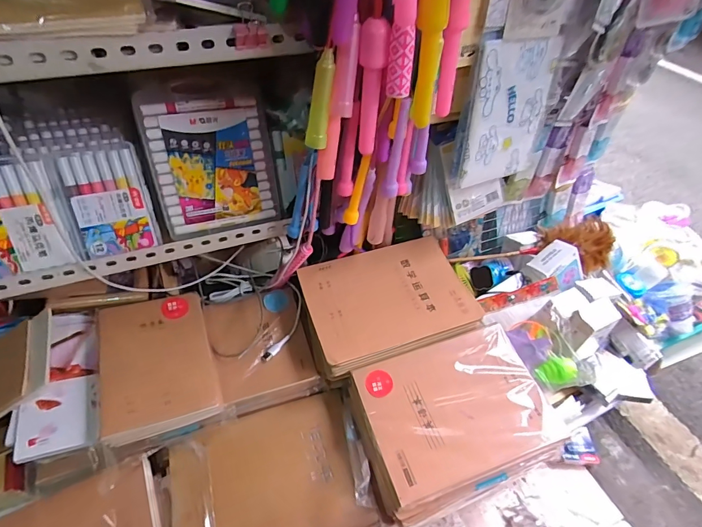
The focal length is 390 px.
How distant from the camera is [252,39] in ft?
1.34

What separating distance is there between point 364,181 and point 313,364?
0.986ft

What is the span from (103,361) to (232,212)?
27.6 centimetres

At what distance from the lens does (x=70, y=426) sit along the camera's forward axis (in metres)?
0.51

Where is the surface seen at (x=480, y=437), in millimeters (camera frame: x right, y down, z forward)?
(178, 240, 543)

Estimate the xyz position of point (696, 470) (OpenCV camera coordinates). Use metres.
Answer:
(0.991, 0.594, 1.130)

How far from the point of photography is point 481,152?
0.58 m

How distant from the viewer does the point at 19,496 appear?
532 mm

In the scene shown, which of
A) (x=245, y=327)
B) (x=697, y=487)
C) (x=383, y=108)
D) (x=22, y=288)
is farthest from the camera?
(x=697, y=487)

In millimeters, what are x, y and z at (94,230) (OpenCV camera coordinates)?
(-341, -44, 523)

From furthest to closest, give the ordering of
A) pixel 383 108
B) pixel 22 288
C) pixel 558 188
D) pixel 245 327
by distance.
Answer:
pixel 558 188 > pixel 245 327 > pixel 22 288 > pixel 383 108

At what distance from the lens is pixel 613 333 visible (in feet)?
2.49

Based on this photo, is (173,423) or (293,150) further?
(293,150)

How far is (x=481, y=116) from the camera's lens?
21.19 inches

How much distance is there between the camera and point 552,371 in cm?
64.0

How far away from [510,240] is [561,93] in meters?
0.31

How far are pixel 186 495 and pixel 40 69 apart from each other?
0.52 meters

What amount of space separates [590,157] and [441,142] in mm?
373

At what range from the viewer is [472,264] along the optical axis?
90.1 centimetres

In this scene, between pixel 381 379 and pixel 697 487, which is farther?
pixel 697 487

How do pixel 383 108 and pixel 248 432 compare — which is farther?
pixel 248 432

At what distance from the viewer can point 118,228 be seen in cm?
53.3

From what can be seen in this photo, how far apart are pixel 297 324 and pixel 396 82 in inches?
16.40
